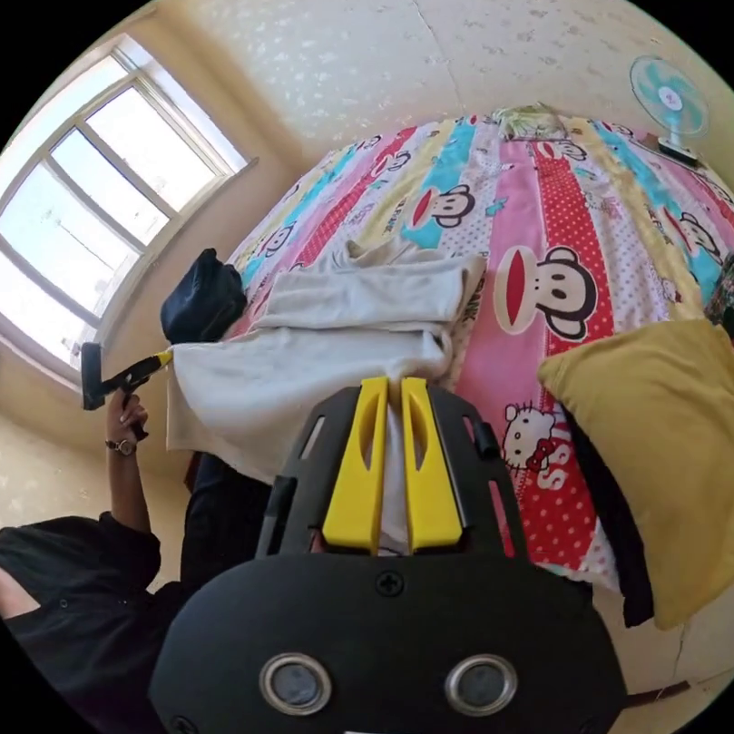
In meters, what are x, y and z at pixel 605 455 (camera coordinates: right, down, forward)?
(0.210, 0.074, 0.153)

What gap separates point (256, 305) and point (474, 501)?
75.4 cm

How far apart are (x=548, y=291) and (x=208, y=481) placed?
2.319 ft

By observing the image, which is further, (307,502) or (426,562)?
(307,502)

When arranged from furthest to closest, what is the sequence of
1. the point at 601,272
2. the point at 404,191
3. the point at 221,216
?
the point at 221,216, the point at 404,191, the point at 601,272

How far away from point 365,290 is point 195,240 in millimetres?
1384

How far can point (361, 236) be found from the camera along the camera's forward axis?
59.9cm

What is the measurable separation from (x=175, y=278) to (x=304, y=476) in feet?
5.285

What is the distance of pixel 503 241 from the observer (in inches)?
15.92

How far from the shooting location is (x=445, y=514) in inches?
2.33

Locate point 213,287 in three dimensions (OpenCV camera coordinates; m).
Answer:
(-0.453, -0.239, 0.662)

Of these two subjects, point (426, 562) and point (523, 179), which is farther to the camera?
point (523, 179)

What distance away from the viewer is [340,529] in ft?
0.191

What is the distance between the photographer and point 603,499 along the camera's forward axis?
169mm

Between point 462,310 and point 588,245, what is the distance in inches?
11.31

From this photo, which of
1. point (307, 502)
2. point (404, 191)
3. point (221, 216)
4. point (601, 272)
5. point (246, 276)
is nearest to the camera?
point (307, 502)

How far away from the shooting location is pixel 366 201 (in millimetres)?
693

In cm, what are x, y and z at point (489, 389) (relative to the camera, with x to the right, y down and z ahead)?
(15.1, 2.6, 29.1)

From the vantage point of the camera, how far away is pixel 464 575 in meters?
0.040

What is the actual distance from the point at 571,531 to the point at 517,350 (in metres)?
0.231

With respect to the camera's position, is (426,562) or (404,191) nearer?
(426,562)

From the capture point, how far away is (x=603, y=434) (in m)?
0.156

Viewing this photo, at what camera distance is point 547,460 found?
0.725ft
